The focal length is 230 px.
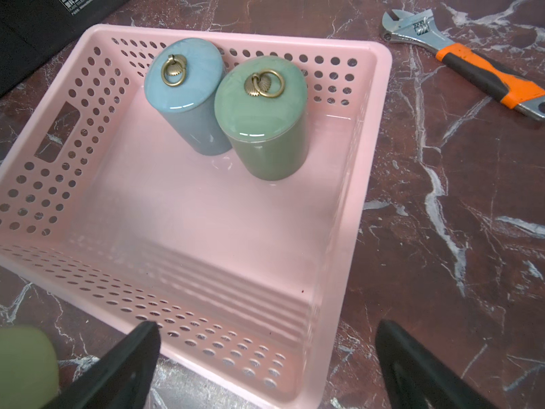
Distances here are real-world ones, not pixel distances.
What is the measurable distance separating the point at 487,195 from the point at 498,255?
0.051 meters

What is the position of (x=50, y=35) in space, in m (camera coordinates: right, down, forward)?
(-0.380, -0.269, 0.376)

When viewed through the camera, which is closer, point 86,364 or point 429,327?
point 429,327

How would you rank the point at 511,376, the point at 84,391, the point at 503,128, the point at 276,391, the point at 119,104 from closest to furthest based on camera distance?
the point at 84,391, the point at 276,391, the point at 511,376, the point at 503,128, the point at 119,104

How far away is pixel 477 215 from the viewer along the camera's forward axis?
21.8cm

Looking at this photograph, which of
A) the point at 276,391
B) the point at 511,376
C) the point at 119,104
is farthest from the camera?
the point at 119,104

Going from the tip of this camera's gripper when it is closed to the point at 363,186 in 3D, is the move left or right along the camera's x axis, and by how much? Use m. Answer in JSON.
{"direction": "right", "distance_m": 0.064}

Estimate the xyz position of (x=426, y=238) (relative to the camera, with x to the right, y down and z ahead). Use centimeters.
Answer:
(14.3, 3.0, 21.9)

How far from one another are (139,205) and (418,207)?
31.0cm

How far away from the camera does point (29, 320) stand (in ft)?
0.860

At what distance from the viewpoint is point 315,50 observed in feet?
0.675

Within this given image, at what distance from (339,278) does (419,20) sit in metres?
0.310

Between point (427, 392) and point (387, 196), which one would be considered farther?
point (387, 196)

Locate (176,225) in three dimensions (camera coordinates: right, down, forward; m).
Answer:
(-0.111, 0.022, 0.263)

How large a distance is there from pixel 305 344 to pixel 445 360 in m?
0.112

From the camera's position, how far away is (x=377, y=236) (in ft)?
0.742

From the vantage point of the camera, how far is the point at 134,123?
0.316m

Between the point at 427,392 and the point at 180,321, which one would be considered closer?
the point at 427,392

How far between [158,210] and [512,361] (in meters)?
0.352

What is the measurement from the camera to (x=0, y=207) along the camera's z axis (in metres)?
0.225

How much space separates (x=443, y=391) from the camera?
6.3cm

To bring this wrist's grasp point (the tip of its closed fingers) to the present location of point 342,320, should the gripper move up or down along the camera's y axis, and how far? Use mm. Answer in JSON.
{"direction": "down", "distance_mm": 48}

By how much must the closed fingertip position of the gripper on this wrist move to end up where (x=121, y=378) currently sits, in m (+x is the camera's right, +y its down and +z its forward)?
(-0.046, 0.002, -0.024)

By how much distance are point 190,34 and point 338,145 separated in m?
0.190

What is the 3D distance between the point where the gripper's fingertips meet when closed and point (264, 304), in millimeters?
134

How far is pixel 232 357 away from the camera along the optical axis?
0.162 m

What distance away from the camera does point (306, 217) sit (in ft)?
0.786
